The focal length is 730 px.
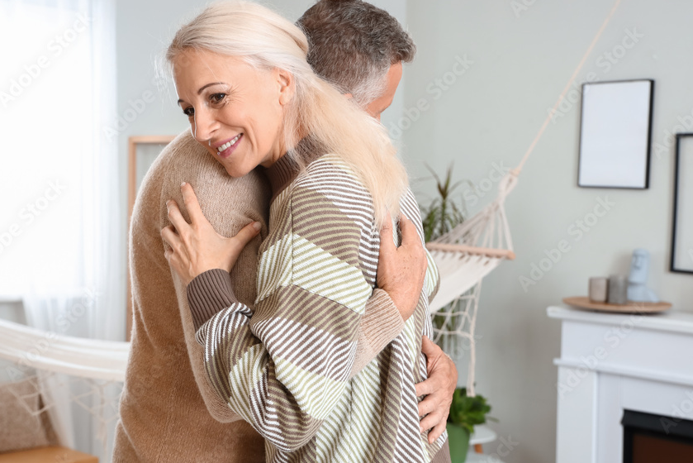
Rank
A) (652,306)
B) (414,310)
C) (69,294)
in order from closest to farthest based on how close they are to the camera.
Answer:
1. (414,310)
2. (652,306)
3. (69,294)

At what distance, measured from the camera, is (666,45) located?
2671 millimetres

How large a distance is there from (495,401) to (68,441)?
69.3 inches

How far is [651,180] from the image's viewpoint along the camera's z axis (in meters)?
2.71

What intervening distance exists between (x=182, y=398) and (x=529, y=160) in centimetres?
232

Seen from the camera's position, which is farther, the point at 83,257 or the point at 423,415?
the point at 83,257

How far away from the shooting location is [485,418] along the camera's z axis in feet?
9.79

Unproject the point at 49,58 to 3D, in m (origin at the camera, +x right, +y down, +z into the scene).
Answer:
(-1.19, -0.69, 2.96)

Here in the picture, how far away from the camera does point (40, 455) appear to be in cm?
279

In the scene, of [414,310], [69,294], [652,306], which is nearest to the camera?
[414,310]

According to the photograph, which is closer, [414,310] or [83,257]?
[414,310]

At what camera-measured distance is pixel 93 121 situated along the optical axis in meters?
3.03

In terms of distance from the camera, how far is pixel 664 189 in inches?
106

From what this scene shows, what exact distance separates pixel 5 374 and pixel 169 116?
1284 mm

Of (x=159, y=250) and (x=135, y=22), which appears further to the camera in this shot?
(x=135, y=22)

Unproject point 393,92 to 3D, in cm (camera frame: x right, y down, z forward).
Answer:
(8, -24, 127)

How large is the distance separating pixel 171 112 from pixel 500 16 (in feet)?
5.00

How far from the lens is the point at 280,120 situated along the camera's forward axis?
3.10 feet

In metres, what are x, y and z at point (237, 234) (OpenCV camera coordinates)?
(-0.14, 0.00, 0.91)

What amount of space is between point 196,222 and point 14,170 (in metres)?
2.33

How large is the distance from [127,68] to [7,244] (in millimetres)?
904

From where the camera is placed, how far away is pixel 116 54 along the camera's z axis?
3.14 metres

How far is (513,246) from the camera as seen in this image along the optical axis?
3.10m
